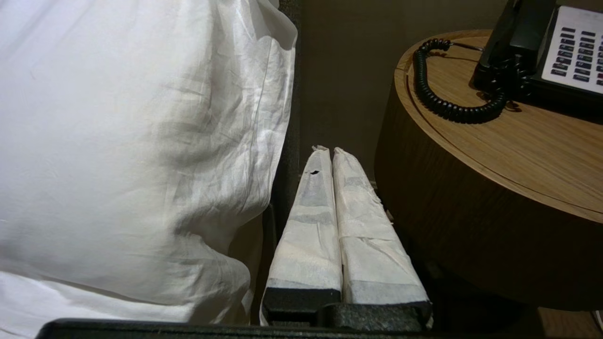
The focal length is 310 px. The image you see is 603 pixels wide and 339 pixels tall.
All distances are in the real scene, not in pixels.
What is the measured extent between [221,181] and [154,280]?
92 millimetres

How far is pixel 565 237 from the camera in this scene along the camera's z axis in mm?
270

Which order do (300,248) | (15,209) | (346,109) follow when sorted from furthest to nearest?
(346,109), (15,209), (300,248)

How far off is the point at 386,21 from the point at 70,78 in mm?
539

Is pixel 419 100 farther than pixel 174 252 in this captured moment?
Yes

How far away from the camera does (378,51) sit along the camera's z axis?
642mm

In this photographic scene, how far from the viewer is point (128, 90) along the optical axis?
232 millimetres

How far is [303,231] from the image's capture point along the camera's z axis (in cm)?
9.1

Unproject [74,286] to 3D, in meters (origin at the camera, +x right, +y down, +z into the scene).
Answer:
(-0.154, 0.078, 0.204)

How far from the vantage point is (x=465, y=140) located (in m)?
0.328

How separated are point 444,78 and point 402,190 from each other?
156 mm

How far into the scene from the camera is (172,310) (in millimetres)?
215

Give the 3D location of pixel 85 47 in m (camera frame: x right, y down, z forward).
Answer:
(-0.173, -0.096, 0.241)

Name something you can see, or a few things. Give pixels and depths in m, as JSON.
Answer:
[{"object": "white pillow", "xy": [142, 141], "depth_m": 0.218}]

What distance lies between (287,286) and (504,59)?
0.403 metres

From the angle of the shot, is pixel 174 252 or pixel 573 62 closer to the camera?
pixel 174 252

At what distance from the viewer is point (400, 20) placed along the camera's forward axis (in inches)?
23.32

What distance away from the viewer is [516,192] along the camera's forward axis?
10.67 inches
